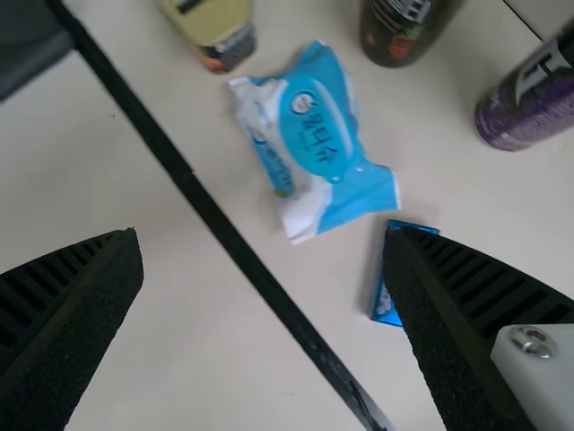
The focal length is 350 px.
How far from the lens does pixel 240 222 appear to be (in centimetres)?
28.9

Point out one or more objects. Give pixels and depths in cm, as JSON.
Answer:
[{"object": "blue-and-white packet", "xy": [318, 135], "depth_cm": 25.1}, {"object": "purple can", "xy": [529, 94], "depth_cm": 22.4}, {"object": "blue box", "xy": [385, 310], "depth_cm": 26.9}]

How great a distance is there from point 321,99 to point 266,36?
4.06 inches

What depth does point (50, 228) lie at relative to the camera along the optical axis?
29.4cm

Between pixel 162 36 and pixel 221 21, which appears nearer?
pixel 221 21

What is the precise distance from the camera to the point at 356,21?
0.305 meters

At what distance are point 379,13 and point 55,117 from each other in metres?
0.280

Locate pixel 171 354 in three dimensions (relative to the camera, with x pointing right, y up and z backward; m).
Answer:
(-0.093, -0.111, -0.280)

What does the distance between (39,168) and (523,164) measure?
407mm

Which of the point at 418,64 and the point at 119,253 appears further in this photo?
the point at 418,64

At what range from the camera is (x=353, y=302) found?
0.280 m

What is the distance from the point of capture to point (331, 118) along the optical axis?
0.248 metres

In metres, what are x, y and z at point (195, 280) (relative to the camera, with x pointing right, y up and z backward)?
(-0.075, -0.053, -0.285)

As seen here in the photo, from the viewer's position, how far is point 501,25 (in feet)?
0.985

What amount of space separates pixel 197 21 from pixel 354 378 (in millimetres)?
297

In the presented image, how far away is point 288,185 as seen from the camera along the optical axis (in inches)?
10.61

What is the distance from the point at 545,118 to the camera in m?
0.224

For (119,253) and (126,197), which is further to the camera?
(126,197)
